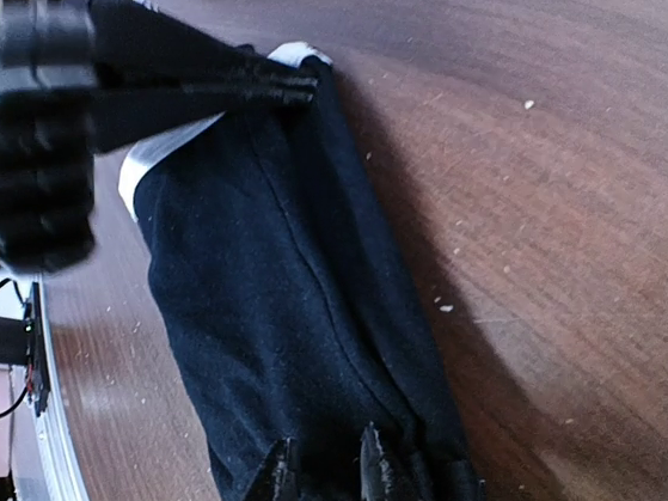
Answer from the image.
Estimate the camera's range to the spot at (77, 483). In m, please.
0.278 meters

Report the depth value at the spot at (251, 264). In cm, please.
13.6 centimeters

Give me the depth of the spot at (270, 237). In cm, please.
13.2 centimeters

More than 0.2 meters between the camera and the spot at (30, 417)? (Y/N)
Y

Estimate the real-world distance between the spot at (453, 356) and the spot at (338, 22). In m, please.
0.135 meters

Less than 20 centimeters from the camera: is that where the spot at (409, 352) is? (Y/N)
Y

